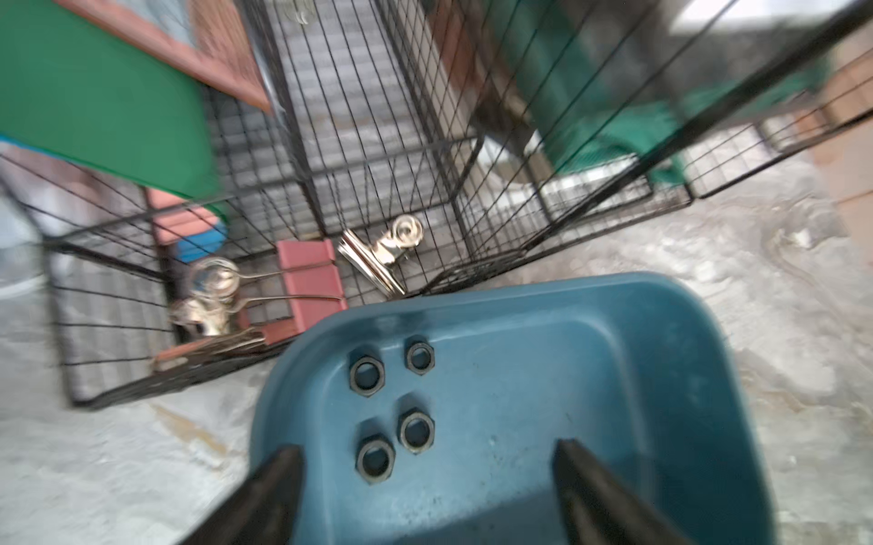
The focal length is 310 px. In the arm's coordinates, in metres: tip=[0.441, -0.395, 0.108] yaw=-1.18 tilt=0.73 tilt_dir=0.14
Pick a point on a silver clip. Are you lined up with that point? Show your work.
Silver clip: pixel (382, 253)
Where the gripper would land if it went straight down: (395, 405)
Error right in the picture ~ -0.012 m
Error up in the picture ~ 0.085 m
Picture right, in the arm's axes = (cos(yaw), sin(yaw)) = (cos(-1.18), sin(-1.18)) = (0.381, -0.925)
Picture up, in the arm's axes = (-sin(yaw), cos(yaw)) = (0.925, 0.381)
Move = error right * picture right + error up * picture up = -0.012 * (0.381, -0.925) + 0.085 * (0.925, 0.381) = (0.074, 0.043) m
New position = tip + move = (0.441, -0.395) + (0.074, 0.043) = (0.515, -0.352) m
Length of the move = sqrt(0.074**2 + 0.043**2) = 0.086 m
Lined up (within 0.02 m)? 0.086 >= 0.02, so no
